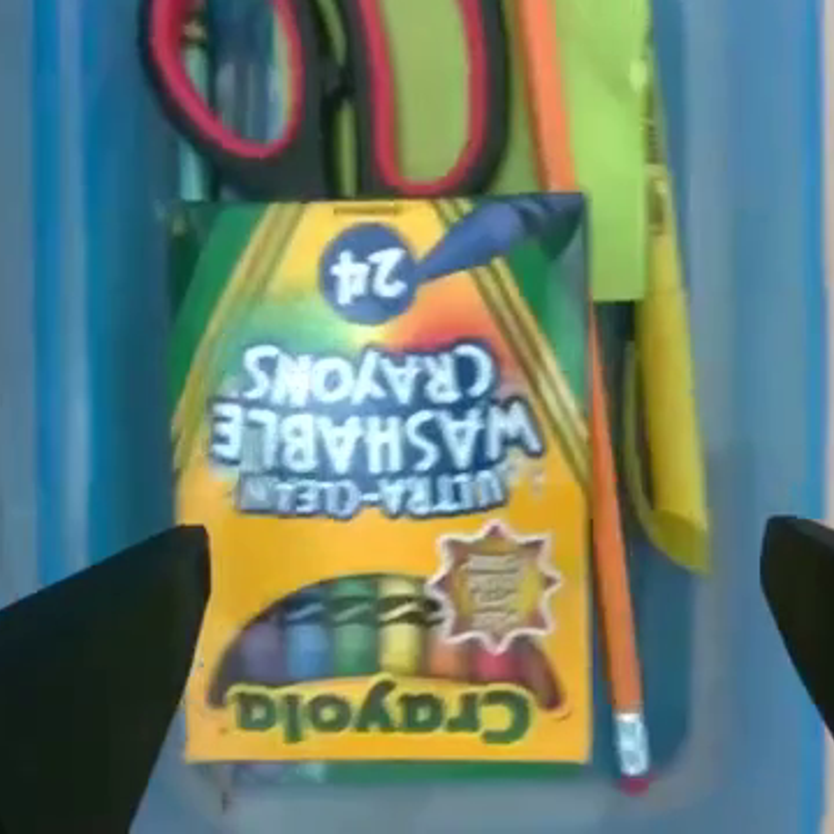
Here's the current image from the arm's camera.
the crayon box measured width: 6.6 centimetres
the crayon box/the orange pencil farther from lens: The orange pencil
depth at the red-handled scissors: 15.2 centimetres
